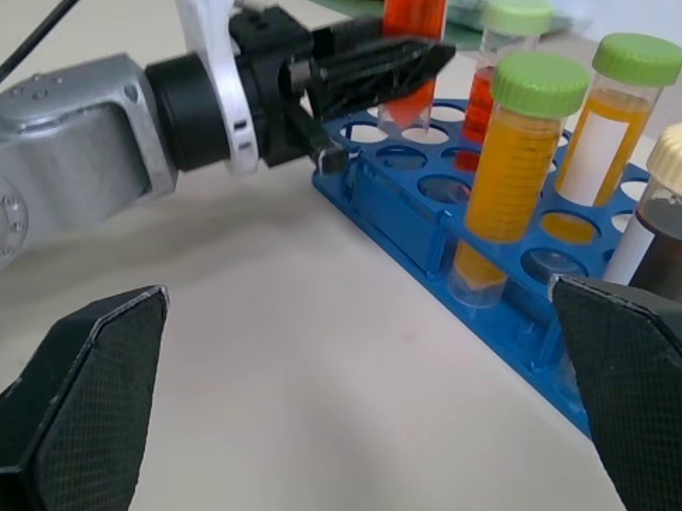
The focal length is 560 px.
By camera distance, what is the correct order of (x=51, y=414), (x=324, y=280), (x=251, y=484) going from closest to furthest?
(x=51, y=414) < (x=251, y=484) < (x=324, y=280)

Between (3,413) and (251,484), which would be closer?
(3,413)

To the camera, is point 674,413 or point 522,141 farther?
point 522,141

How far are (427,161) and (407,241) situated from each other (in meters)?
0.05

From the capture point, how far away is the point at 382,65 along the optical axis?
0.804 ft

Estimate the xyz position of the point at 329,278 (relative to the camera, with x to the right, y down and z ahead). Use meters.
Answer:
(-0.006, 0.012, 0.290)

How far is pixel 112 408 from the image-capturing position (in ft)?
0.24

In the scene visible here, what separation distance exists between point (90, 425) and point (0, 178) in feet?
0.53

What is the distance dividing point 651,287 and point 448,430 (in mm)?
89

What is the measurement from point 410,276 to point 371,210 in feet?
0.14

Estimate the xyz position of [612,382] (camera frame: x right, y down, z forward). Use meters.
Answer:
(0.039, 0.018, 0.084)

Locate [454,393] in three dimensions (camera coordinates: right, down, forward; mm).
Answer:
(47, 58, 238)

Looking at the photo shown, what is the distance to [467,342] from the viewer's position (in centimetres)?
26.4

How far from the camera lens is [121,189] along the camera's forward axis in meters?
0.22

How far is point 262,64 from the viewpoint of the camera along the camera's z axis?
22.6cm

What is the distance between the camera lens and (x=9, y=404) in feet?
0.20

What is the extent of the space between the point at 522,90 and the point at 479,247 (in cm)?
6.9

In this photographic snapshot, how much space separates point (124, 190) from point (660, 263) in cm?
19.7

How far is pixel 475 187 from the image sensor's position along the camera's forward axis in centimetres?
25.1

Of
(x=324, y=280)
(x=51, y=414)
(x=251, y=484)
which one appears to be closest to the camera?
(x=51, y=414)

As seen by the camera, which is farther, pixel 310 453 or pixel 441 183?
pixel 441 183

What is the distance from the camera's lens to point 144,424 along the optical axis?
8.4cm

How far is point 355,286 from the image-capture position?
287 millimetres
